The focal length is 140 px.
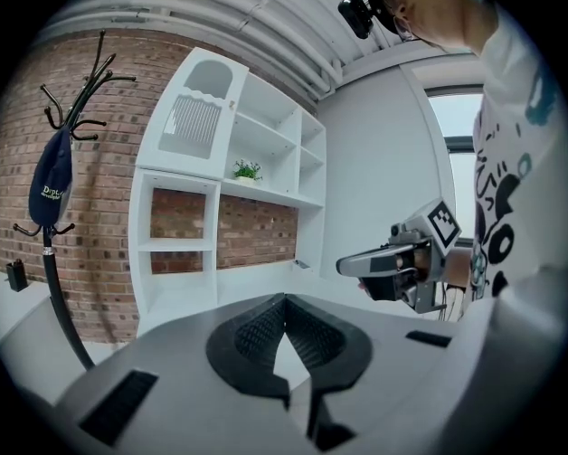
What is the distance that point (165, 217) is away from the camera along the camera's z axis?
57.3 centimetres

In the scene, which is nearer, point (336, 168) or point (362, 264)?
point (362, 264)

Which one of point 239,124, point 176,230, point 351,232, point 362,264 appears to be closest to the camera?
point 362,264

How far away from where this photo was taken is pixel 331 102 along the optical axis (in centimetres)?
122.6

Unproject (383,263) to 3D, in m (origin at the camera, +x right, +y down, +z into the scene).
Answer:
(0.124, 0.046, 0.147)

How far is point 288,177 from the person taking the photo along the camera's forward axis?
782 millimetres

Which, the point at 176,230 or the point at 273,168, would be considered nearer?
the point at 176,230

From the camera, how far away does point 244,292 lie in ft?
2.11

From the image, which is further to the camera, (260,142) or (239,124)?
(260,142)

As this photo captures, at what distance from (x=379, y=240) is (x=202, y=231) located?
1.22 m

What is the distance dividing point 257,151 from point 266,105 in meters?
0.33

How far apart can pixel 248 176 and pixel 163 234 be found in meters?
0.55

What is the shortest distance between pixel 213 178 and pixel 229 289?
0.54m

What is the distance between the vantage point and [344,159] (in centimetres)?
115.2

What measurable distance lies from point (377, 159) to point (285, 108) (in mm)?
819

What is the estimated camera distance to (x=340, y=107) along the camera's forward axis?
1146 mm

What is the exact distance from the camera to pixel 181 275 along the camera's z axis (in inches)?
22.57

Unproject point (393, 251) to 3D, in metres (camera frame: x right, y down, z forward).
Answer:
(0.138, 0.030, 0.144)

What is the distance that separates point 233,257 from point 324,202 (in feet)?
2.36

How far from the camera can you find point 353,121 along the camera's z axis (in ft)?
3.48

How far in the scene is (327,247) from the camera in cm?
126.5

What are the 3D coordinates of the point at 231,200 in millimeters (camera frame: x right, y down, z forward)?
(-323, -169, 810)

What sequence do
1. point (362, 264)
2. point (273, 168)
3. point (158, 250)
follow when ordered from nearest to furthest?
point (362, 264) → point (158, 250) → point (273, 168)
